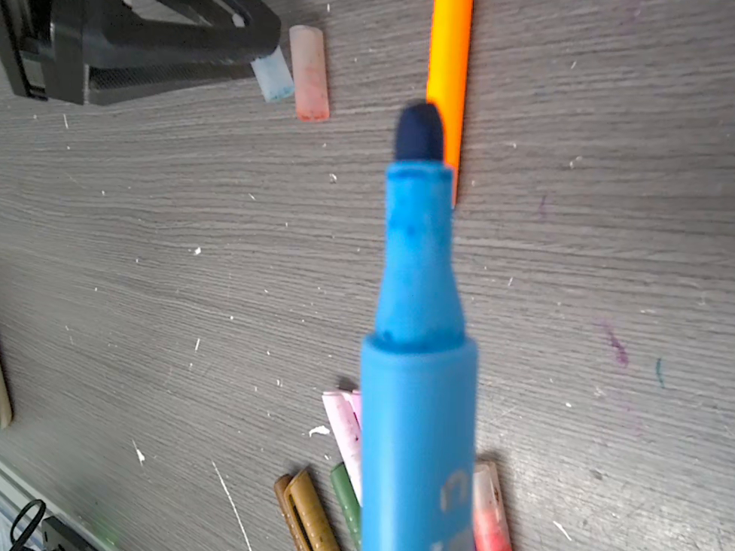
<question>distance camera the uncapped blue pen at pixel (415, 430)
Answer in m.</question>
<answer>I'd estimate 0.056 meters.</answer>
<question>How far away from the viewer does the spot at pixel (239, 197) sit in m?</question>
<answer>That's 0.304 meters.</answer>
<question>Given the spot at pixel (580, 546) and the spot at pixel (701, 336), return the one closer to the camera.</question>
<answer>The spot at pixel (701, 336), I think.</answer>
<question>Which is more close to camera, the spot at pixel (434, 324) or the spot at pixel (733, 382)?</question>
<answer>The spot at pixel (434, 324) is nearer the lens.</answer>
